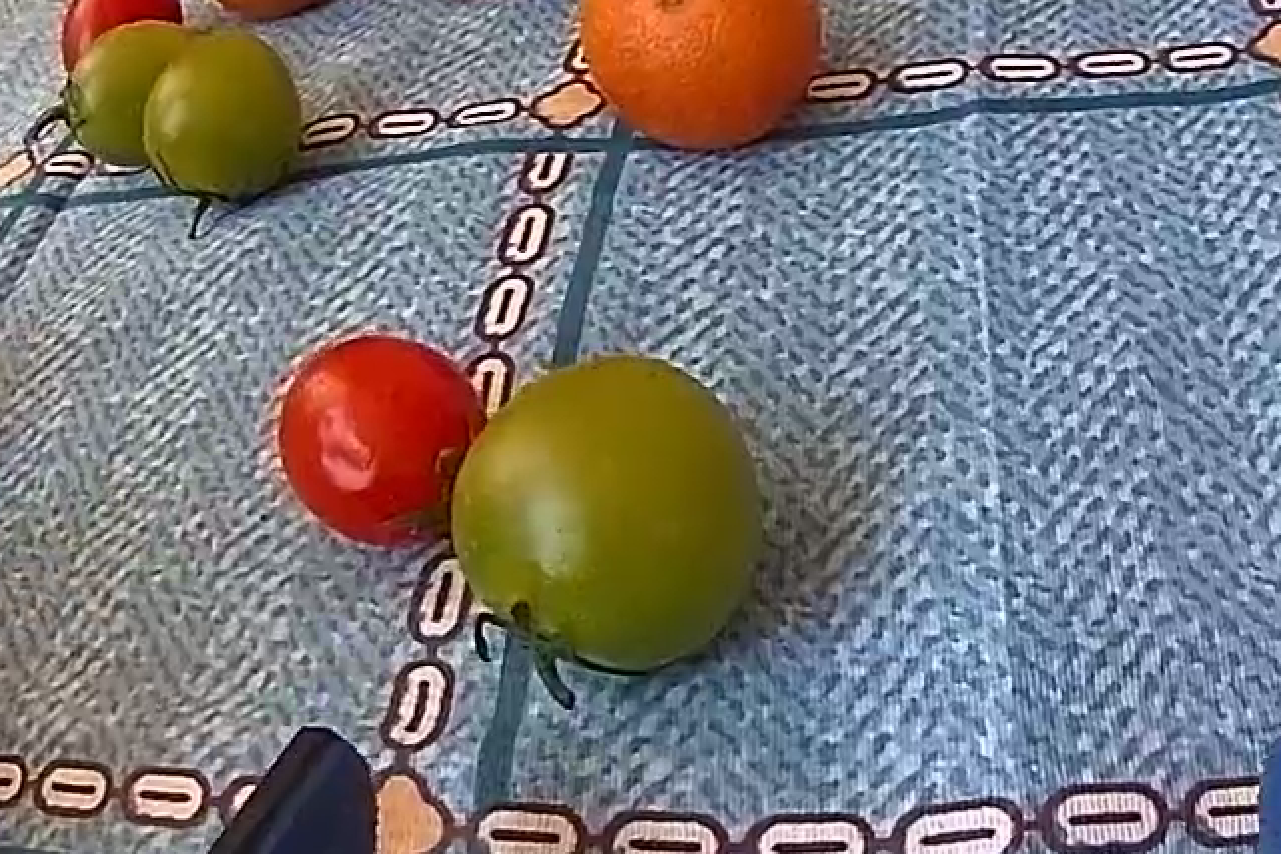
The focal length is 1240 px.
I'd like the distance from the camera to the red tomato at 380,420. I need it in millimetres. Format: JSON
Answer:
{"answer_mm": 143}
I'd like the distance from the camera to the green tomato at 611,499. I need it in millimetres. Format: JSON
Answer:
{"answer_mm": 124}
I'd like the distance from the camera to the orange fruit at 701,4. I need it in millimetres. Format: JSON
Answer:
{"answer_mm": 179}
Determine the physical width of the green tomato at 611,499. I need it in millimetres. Format: JSON
Answer:
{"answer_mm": 33}
